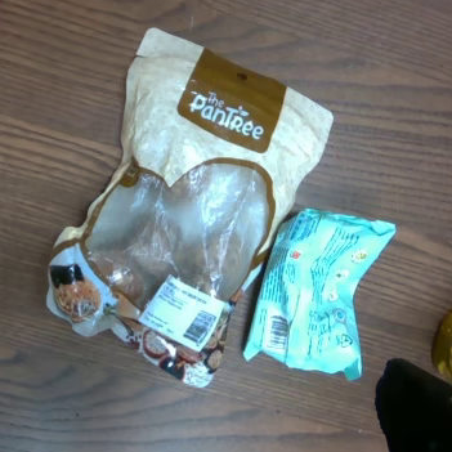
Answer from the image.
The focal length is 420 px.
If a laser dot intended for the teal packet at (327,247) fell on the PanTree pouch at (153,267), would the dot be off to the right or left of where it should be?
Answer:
Left.
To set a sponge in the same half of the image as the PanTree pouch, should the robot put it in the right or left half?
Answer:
Left.
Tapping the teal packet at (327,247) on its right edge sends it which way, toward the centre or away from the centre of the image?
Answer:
Toward the centre.
